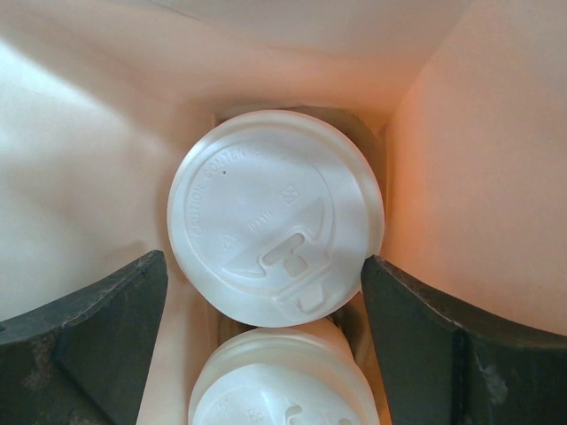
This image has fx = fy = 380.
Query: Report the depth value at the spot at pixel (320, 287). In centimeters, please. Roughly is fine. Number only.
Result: 14
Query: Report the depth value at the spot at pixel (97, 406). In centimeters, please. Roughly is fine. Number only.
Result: 9
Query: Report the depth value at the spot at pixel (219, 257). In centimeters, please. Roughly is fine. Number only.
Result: 14
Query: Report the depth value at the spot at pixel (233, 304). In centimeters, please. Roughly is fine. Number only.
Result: 14
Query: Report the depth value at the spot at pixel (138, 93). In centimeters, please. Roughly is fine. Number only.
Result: 15
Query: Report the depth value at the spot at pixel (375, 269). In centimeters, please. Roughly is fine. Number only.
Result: 13
